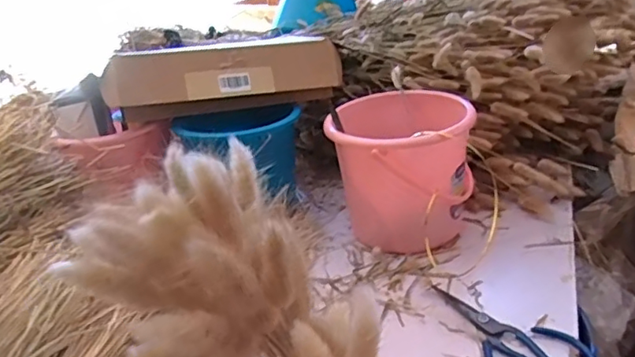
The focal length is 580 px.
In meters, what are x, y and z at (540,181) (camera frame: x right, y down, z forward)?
(0.337, 0.004, 0.877)

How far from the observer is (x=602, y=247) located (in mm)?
917

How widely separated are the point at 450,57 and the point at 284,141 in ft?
1.065

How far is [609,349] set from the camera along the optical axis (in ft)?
2.487

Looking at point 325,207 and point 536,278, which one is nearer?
point 536,278

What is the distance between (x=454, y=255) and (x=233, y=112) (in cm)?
40.9

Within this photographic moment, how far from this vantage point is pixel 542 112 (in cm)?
92.3

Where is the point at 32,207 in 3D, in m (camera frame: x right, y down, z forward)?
(-0.389, 0.040, 0.790)

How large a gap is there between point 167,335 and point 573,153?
3.059 feet

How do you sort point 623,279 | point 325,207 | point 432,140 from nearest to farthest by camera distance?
1. point 432,140
2. point 623,279
3. point 325,207

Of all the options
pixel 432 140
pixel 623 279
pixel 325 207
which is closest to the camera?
pixel 432 140

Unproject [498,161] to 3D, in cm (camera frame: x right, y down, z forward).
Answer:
(28.7, -2.7, 91.9)

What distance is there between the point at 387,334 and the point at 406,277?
11.5cm

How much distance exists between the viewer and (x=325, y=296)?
0.779 m

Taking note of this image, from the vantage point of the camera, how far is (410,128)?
89.1cm

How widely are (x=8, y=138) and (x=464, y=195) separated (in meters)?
0.626

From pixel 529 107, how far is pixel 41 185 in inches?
29.53

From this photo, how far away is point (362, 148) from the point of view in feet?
2.498

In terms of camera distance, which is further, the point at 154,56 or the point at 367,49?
the point at 367,49

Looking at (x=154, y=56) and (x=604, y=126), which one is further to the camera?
(x=604, y=126)

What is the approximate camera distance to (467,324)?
27.22 inches

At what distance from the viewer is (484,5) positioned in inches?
40.96

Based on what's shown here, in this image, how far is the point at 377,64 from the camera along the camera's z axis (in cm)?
107.9
